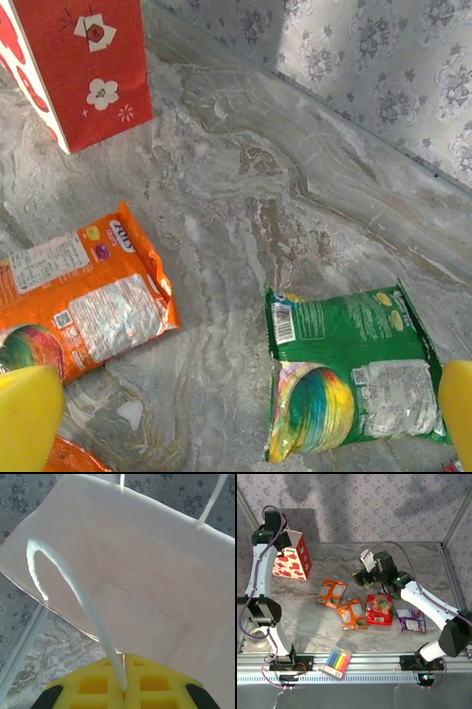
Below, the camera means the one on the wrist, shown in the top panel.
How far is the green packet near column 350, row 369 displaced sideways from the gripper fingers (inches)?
Roughly 3.0 inches to the right.

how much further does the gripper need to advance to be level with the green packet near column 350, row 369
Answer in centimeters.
The green packet near column 350, row 369: 15.0 centimeters.

